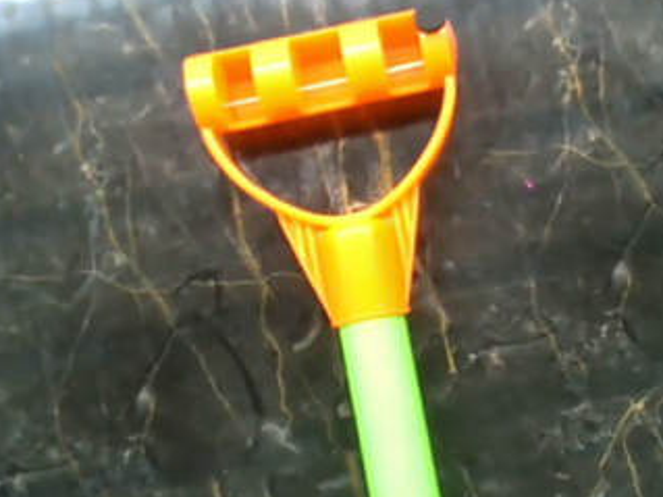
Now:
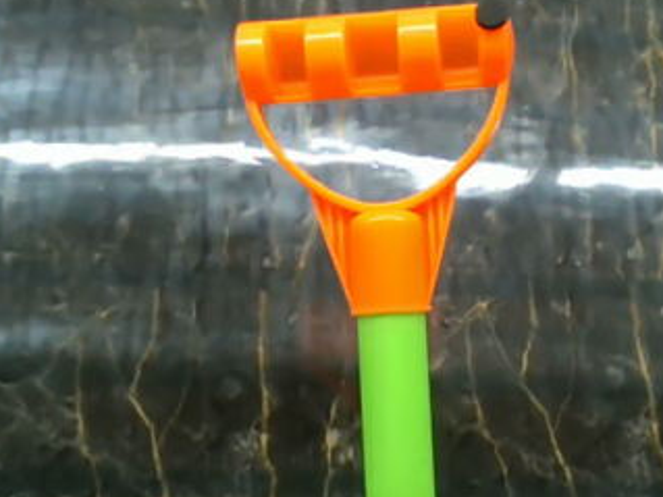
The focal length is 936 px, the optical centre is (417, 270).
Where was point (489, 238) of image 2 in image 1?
[627, 307]
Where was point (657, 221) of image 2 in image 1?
out of view
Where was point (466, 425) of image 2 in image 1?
out of view
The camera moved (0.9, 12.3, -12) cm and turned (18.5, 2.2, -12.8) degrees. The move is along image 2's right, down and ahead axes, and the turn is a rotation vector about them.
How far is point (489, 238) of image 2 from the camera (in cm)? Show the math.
Same point in image 1: (627, 307)
Lens distortion: small
Without the rotation = (627, 307) rotated by (-18.5, -2.2, 12.8) degrees = (554, 667)
Parallax in y = 667 − 238 = 429 px
Pixels from centre = 667 − 270 = 397 px
Depth = (focal length × move down − pixels from centre × move ahead) ÷ parallax = (936 × 12.3 − 397 × (-12)) ÷ 429 = (11512.8 − (-4764)) ÷ 429 = 16276.8 ÷ 429 = 37.9 cm
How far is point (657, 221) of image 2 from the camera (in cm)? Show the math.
Same point in image 1: out of view, so can't triangulate
Depth by eye ≈ 38.5 cm
